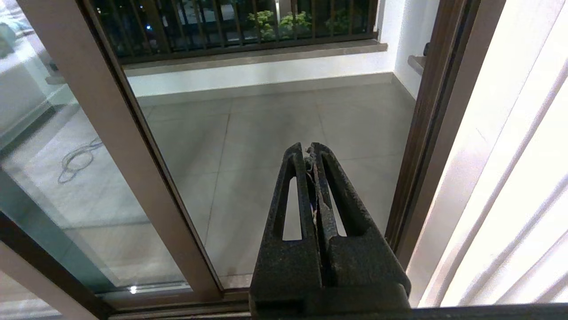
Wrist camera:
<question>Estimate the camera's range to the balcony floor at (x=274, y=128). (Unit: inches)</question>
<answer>72.6 in</answer>
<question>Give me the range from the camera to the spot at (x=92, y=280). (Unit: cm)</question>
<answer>95.1 cm</answer>
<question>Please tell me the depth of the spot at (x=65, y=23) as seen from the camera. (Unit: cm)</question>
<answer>43.7 cm</answer>
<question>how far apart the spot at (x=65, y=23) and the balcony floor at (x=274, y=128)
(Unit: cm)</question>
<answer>143.4 cm</answer>
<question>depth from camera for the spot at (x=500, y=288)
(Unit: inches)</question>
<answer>21.0 in</answer>
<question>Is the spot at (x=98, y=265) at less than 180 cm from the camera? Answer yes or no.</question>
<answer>yes</answer>
